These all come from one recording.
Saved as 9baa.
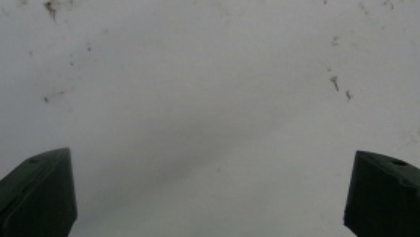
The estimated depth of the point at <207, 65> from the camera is 16.2 cm.
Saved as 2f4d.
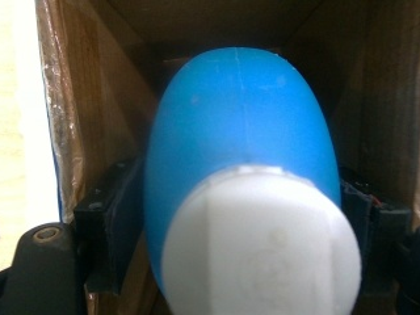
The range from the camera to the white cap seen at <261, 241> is 5.5 cm.
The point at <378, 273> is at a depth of 7.2 cm.
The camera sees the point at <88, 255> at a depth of 6.5 cm.
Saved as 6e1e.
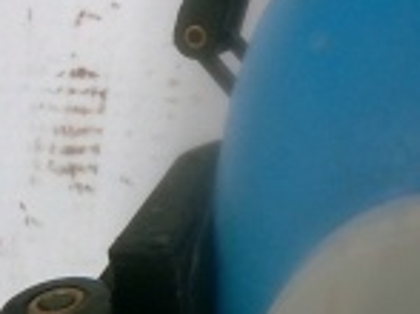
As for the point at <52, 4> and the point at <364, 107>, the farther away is the point at <52, 4>.
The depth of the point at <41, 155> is 39.3 cm.
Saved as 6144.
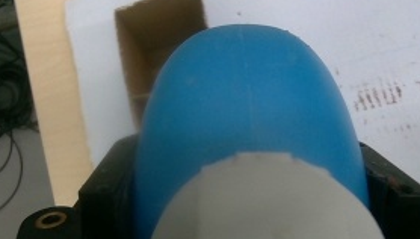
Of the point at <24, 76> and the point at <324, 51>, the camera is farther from the point at <24, 76>.
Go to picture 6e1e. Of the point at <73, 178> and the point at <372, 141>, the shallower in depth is the point at <372, 141>.
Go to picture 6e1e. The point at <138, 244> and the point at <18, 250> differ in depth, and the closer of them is the point at <138, 244>.
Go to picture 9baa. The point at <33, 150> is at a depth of 14.9 cm.
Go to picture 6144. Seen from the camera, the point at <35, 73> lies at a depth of 55.4 cm.
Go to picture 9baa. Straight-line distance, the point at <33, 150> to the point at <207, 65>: 9.5 cm.
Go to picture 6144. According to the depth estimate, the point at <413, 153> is 48.9 cm from the camera.
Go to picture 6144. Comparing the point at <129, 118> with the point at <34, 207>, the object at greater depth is the point at <34, 207>.
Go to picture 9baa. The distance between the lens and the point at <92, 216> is 15.4 cm.
